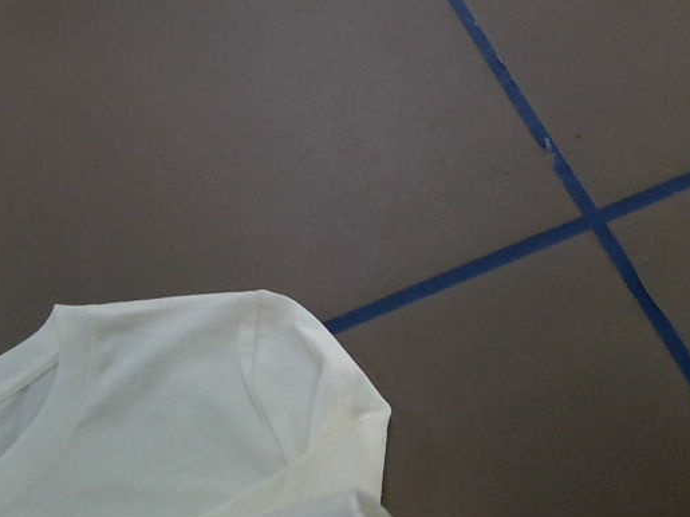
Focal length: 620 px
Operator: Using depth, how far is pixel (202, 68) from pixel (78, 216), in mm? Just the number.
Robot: 145
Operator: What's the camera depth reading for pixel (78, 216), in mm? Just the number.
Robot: 425
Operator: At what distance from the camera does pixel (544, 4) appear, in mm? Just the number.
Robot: 466
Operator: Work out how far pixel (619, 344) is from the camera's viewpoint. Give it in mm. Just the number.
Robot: 368
